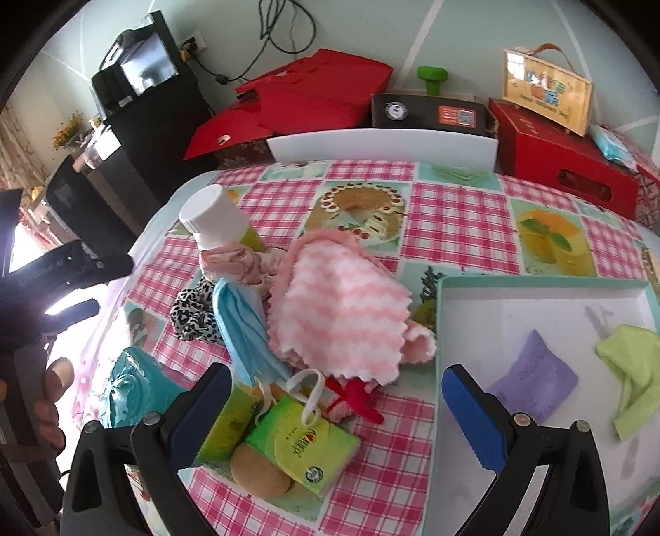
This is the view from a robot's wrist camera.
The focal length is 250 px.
Query: To tow the leopard-print scrunchie toward the nearer side edge of the picture, do you pull it left?
Result: yes
Query: Should the camera swing left or right to carry the purple cloth @ column 536, row 379 away from the centre of the view?
Result: left
